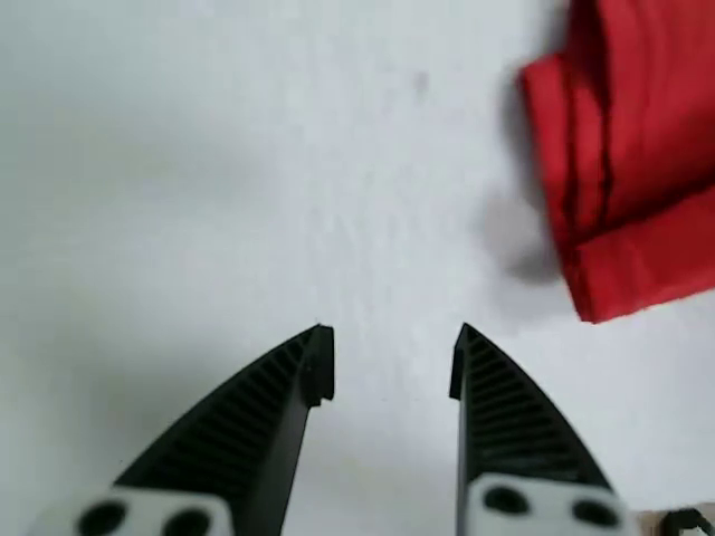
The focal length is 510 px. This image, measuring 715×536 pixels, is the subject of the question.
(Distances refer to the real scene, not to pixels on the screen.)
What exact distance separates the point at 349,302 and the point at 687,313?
13.7 cm

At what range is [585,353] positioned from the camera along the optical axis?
214mm

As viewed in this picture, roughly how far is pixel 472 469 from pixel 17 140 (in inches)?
7.24

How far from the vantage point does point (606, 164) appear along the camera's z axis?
17.4 cm

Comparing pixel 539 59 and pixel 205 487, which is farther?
pixel 539 59

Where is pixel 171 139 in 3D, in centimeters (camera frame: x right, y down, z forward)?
(-6.1, -4.3, 17.9)

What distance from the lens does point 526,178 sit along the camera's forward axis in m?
0.182

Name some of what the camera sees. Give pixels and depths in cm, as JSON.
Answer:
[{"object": "table", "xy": [167, 166], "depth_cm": 18.3}]

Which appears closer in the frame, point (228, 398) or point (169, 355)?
point (228, 398)

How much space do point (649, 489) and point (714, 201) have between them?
163 mm

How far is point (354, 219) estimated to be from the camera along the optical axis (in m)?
0.186

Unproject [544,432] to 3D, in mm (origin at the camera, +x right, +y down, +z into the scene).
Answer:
(35, 30, 91)

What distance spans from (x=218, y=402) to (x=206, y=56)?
0.390 feet

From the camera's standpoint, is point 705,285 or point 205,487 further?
point 705,285

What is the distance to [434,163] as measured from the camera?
178 mm

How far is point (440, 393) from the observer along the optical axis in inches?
8.71

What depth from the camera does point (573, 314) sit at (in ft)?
0.674

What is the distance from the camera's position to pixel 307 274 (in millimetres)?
196
